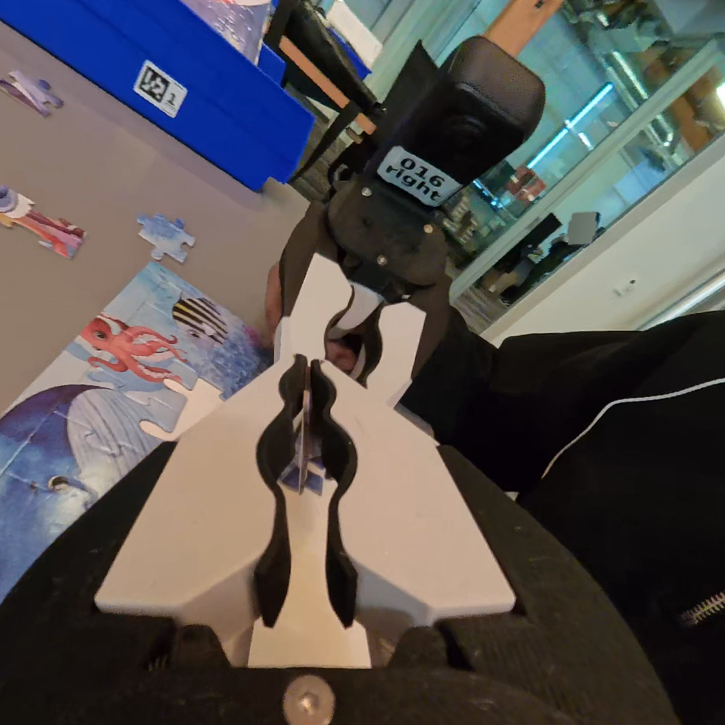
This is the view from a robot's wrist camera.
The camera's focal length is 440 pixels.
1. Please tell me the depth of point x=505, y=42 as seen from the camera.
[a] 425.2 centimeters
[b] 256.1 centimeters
[b] 256.1 centimeters
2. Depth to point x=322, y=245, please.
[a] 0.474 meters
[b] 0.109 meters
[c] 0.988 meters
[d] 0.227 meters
[d] 0.227 meters
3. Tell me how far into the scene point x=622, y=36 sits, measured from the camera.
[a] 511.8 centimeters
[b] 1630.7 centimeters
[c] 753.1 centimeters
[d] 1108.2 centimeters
[a] 511.8 centimeters
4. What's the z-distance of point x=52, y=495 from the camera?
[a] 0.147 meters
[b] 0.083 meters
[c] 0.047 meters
[a] 0.147 meters
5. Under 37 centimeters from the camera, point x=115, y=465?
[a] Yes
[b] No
[a] Yes
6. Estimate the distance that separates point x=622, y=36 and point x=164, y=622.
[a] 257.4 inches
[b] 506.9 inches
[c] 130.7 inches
[a] 257.4 inches
